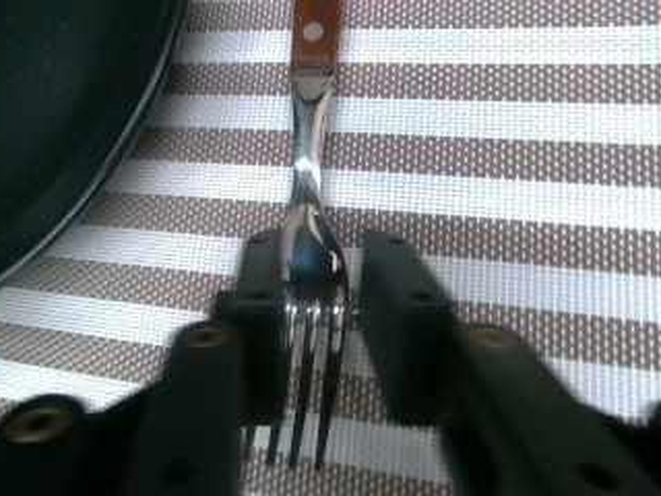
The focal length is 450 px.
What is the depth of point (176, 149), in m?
0.143
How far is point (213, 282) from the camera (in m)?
0.132
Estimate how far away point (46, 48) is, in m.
0.148
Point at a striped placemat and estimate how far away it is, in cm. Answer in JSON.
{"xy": [496, 143], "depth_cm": 12.3}
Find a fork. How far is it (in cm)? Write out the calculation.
Pixel: (312, 261)
Opposite edges: (281, 235), (333, 235)
Span in the image = 333 − 281 = 52 px
Actual span ≈ 1.2 cm
Depth = focal length × actual span ÷ span in the image = 450 × 1.2 ÷ 52 = 10.4 cm
